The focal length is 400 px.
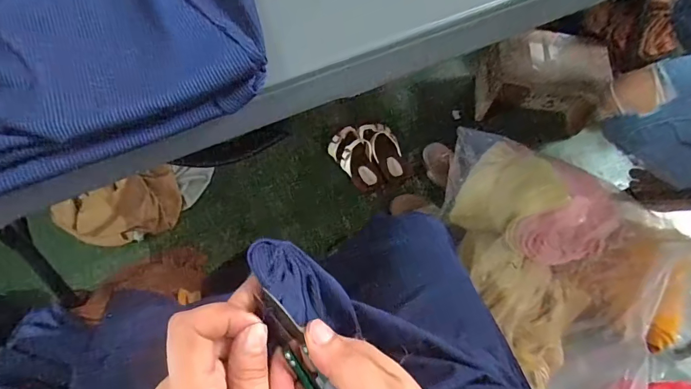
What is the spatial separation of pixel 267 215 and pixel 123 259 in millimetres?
353

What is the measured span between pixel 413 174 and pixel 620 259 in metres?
0.496

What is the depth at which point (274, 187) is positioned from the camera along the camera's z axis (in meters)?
1.070

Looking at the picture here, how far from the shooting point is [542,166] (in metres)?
0.817

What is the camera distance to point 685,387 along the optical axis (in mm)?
751

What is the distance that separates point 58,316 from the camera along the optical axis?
2.371 feet

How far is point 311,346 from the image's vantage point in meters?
0.205

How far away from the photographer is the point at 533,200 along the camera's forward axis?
2.613ft

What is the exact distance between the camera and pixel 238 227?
1035mm

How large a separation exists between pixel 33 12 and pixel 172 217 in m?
0.805

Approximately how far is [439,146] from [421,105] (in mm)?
174

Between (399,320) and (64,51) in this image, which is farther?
(399,320)

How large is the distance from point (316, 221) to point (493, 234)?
0.449 metres

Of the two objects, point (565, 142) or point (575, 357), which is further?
point (565, 142)

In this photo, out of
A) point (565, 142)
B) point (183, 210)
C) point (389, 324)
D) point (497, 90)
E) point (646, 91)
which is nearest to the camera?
point (389, 324)

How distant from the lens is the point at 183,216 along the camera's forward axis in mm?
1018

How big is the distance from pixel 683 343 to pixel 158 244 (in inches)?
48.69

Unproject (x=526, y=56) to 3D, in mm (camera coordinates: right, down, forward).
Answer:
(487, -372, 1078)

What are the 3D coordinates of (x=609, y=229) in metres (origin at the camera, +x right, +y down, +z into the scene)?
(0.488, 0.065, 0.741)

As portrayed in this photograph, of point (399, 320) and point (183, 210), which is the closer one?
point (399, 320)

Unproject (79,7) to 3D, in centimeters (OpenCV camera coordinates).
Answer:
(-17.4, -12.2, 26.2)

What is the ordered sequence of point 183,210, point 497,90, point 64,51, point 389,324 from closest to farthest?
1. point 64,51
2. point 389,324
3. point 183,210
4. point 497,90

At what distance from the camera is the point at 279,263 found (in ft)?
0.781
